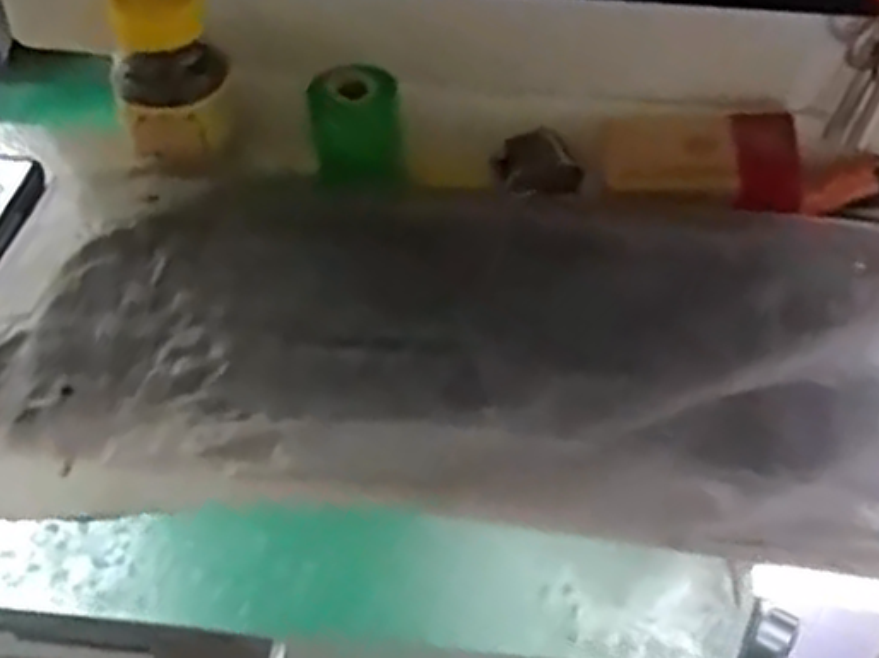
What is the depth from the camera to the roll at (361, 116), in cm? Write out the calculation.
Edges: (354, 63), (354, 182)
Actual span parallel to the image plane ≈ 5.8 cm
Span in the image = 182 − 63 = 119 px
Focal length ≈ 1190 px
Distance = focal length × actual span ÷ span in the image = 1190 × 5.8 ÷ 119 = 58.0 cm
